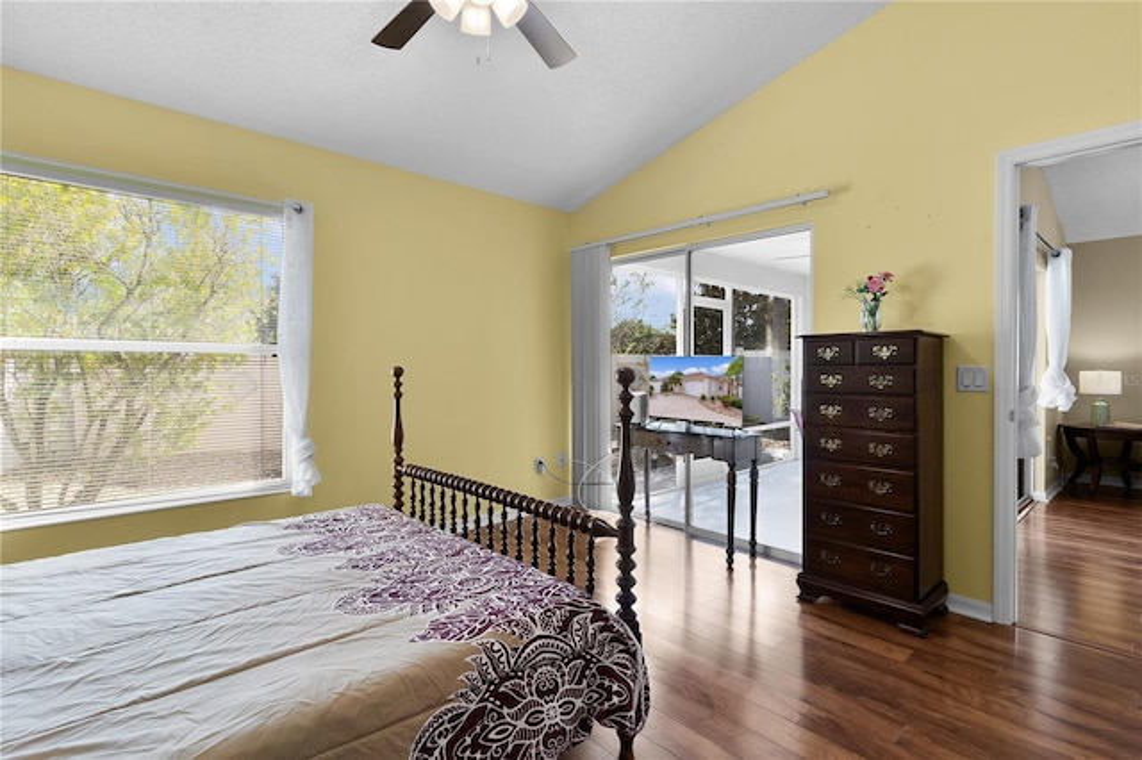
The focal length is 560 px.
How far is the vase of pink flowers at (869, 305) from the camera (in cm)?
285.4
